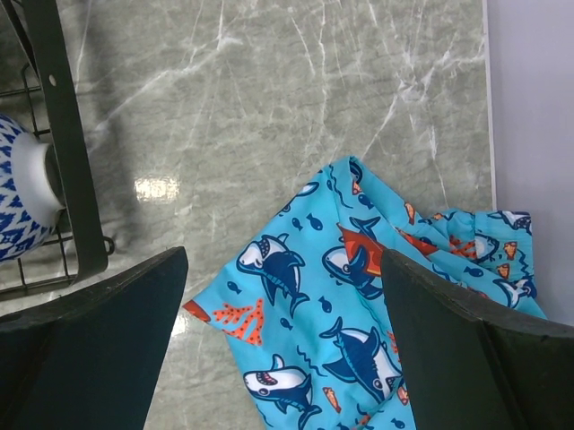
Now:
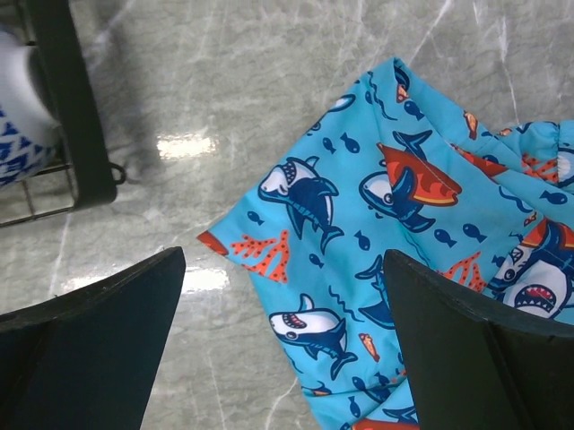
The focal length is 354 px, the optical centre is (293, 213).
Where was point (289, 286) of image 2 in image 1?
[263, 348]
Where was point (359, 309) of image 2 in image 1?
[322, 365]
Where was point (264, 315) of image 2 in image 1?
[237, 373]
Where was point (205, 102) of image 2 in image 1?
[191, 184]
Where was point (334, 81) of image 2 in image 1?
[302, 170]
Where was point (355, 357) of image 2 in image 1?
[320, 410]
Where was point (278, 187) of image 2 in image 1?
[254, 261]
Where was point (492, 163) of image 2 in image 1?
[427, 244]
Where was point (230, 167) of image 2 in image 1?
[211, 240]
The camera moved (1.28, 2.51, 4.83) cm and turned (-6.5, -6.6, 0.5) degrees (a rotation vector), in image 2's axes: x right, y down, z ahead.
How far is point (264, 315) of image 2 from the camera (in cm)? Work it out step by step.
In image 1: (237, 373)
Lens distortion: small
Corrected for the turn = (237, 373) rotated by (6.5, 6.6, -0.5) degrees = (281, 326)
Parallax in x = 281 - 264 = 17 px
Pixels from centre = 281 - 293 = -12 px
Depth = (focal length · move right - pixels from centre · move ahead) / parallax = (354 · 1.28 - (-12) · 4.83) / 17 = (453.12 - (-57.96)) / 17 = 511.08 / 17 = 30.1 cm
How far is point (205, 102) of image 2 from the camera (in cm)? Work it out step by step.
In image 1: (191, 184)
Lens distortion: small
Corrected for the turn = (191, 184) rotated by (6.5, 6.6, -0.5) degrees = (232, 145)
Parallax in y = 145 - 102 = 43 px
Pixels from centre = 145 - 213 = -68 px
Depth = (focal length · move down - pixels from centre · move ahead) / parallax = (354 · 2.51 - (-68) · 4.83) / 43 = (888.54 - (-328.44)) / 43 = 1216.98 / 43 = 28.3 cm
